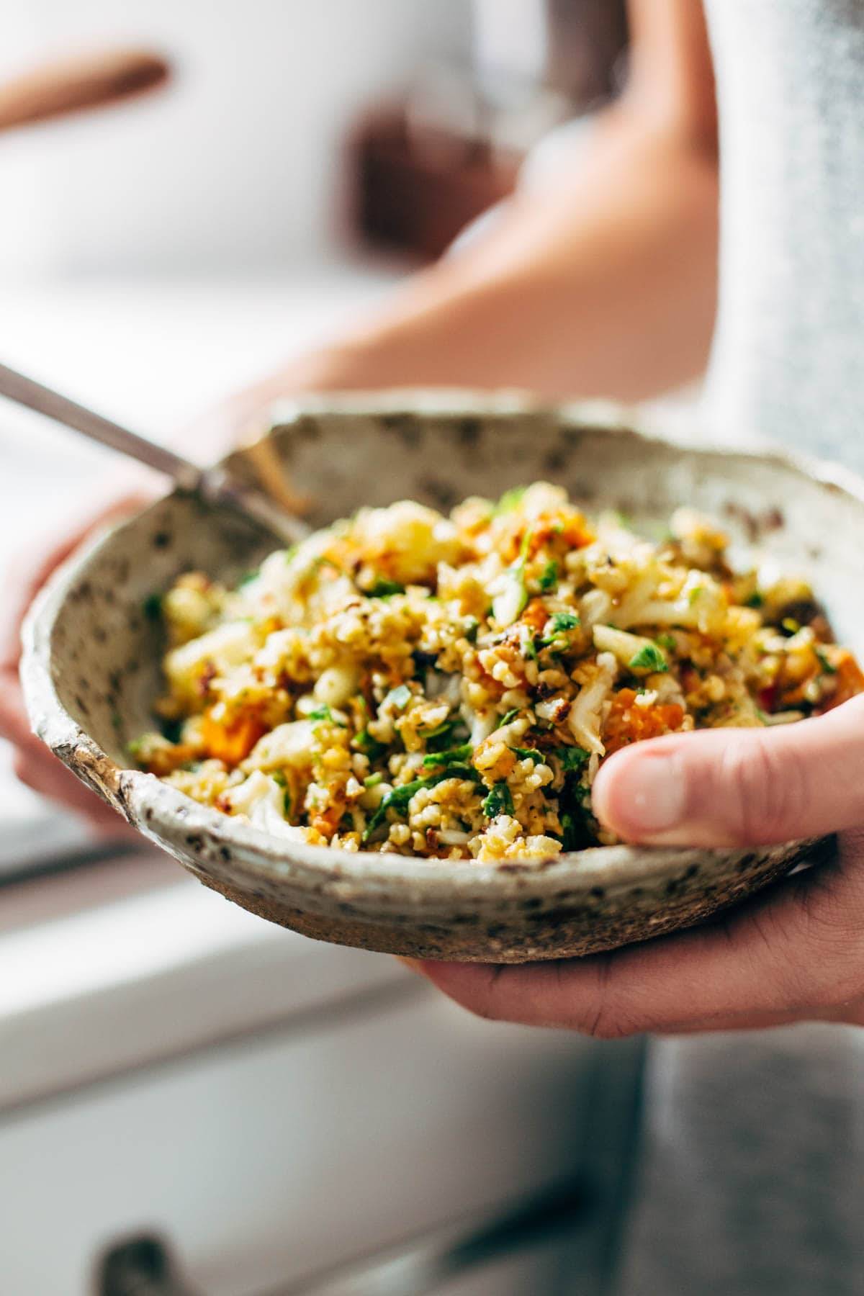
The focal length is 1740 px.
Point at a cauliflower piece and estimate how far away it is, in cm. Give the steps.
Location: (406, 541)
Edge pixels: (353, 529), (459, 552)
Size in the image = √((459 − 353)² + (552 − 529)²) = 108 px
Real size ≈ 2.3 cm
Distance = focal length × real size / size in the image = 1740 × 2.3 / 108 = 37.1 cm
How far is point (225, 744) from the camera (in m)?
0.361
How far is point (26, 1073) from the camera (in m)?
0.467
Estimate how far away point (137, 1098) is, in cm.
49.0
